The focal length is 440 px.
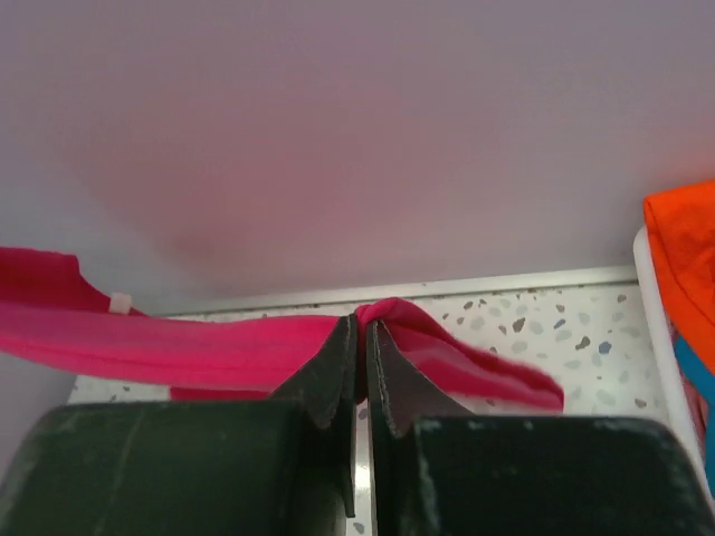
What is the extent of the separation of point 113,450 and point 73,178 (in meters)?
0.54

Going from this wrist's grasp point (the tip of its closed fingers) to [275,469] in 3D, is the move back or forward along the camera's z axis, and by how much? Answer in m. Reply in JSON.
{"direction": "back", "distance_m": 0.117}

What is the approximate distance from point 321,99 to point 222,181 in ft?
0.53

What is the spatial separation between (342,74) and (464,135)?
114 mm

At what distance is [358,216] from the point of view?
492 mm

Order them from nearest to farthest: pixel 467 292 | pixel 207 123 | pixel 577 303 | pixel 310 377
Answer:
pixel 310 377
pixel 207 123
pixel 577 303
pixel 467 292

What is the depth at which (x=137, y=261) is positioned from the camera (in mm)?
651

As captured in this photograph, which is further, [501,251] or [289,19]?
[501,251]

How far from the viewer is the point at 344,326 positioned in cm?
13.3

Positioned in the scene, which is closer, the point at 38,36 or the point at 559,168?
the point at 38,36

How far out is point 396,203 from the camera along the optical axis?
466 mm

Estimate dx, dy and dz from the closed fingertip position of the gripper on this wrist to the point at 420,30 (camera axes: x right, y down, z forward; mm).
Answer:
(37, -178, 137)

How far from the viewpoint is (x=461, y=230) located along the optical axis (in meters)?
0.50

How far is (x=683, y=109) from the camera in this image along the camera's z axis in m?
0.33

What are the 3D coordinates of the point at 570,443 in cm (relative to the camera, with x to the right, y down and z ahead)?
(1.5, 1.2, 3.2)

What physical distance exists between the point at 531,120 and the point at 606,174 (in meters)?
0.11

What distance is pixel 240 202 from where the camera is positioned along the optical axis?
48.7cm

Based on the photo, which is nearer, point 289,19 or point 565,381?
point 289,19

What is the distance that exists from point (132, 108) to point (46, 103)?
0.08 meters

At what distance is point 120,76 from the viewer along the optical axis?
34.2 cm

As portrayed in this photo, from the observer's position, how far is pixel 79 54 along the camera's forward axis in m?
0.33

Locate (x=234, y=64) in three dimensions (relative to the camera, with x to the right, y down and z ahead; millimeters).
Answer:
(-98, -156, 322)

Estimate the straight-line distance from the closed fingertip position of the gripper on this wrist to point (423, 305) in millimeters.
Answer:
454

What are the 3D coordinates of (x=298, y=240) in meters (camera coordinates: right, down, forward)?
(-0.085, -0.043, 0.554)

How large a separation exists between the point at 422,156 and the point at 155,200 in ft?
1.01

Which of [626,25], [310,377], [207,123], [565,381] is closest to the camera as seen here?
[310,377]

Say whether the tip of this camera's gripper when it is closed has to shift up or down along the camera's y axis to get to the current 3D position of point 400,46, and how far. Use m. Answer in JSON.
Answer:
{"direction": "up", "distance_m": 0.174}
